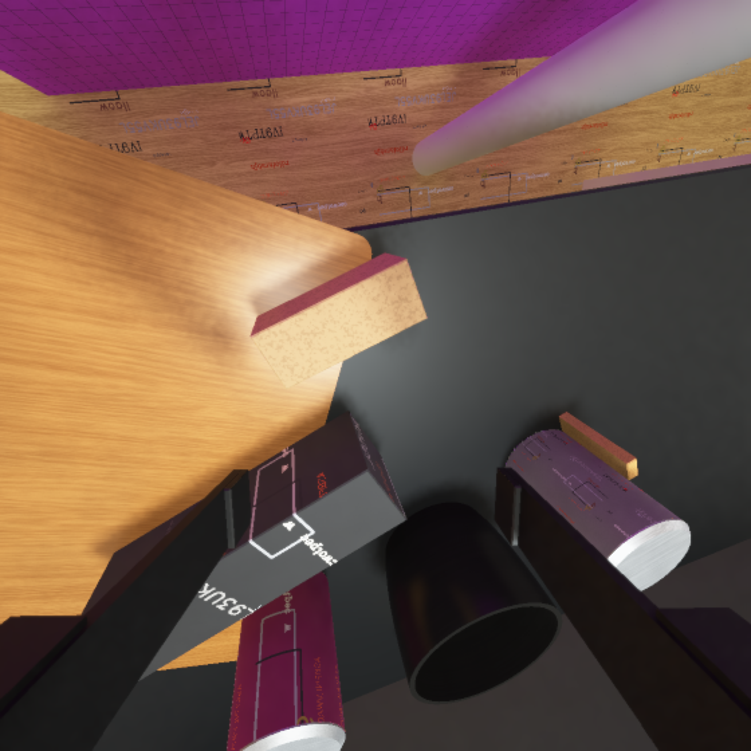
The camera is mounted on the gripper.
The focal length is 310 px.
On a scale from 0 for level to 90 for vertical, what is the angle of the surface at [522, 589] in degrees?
89°
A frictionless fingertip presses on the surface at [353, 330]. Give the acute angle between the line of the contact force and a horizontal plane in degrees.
90°
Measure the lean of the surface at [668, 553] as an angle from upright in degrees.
90°
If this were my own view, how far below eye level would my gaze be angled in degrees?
61°
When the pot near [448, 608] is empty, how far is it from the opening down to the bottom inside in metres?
0.10m
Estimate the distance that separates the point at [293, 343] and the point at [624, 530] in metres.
0.23m
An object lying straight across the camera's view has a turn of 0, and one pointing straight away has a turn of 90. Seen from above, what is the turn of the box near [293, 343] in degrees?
23°
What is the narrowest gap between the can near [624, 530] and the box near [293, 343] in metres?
0.18m
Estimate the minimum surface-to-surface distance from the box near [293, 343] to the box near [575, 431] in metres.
0.19m
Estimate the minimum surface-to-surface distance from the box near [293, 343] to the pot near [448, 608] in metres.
0.18m
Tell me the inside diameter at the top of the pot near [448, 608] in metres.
0.12m
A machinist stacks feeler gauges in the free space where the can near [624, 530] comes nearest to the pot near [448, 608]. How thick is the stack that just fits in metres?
0.03m
